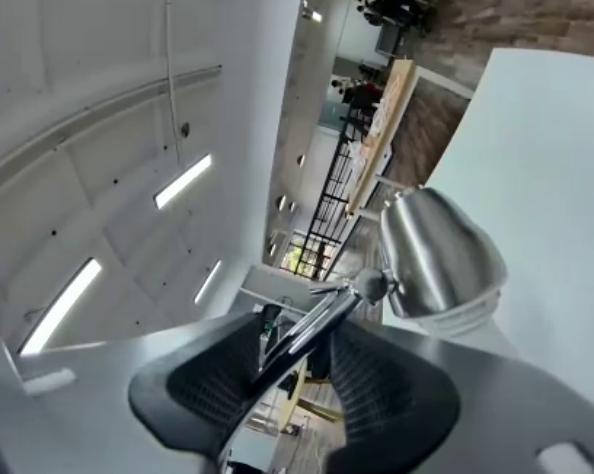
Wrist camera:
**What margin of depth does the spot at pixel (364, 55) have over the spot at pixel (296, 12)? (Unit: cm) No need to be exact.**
Just about 198 cm.

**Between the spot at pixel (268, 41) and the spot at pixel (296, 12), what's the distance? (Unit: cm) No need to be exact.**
Around 63 cm, point to point.

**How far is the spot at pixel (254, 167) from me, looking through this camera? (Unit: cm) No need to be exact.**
Around 454 cm.

